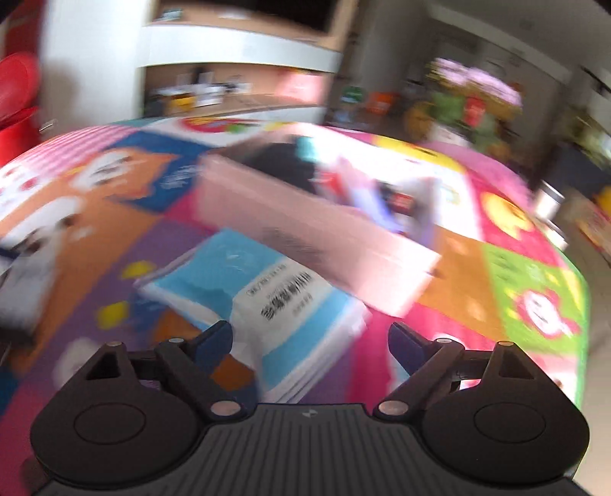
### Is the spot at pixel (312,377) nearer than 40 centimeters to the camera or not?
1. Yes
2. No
1

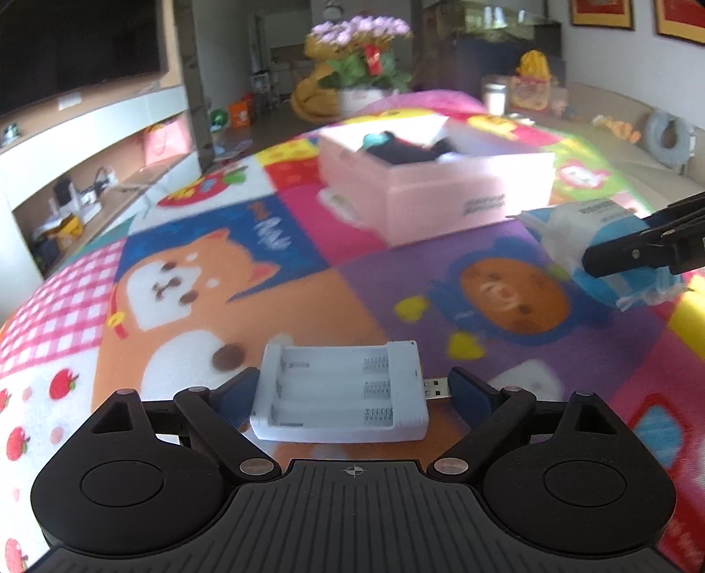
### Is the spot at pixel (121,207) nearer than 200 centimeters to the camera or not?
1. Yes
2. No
1

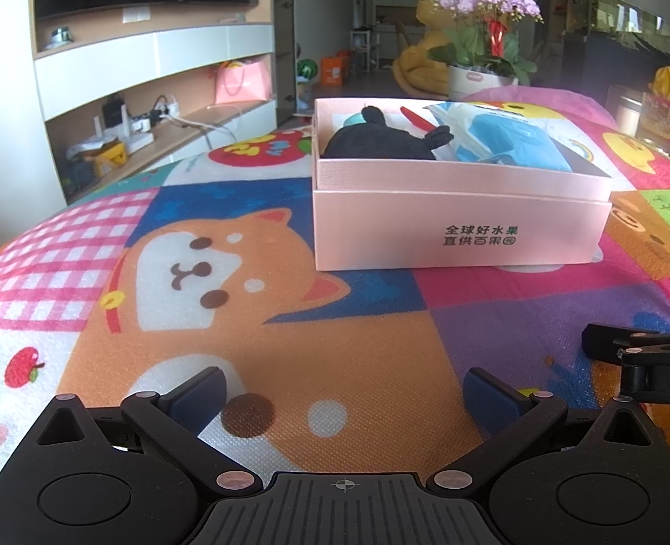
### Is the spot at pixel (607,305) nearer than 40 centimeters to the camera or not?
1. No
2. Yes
2

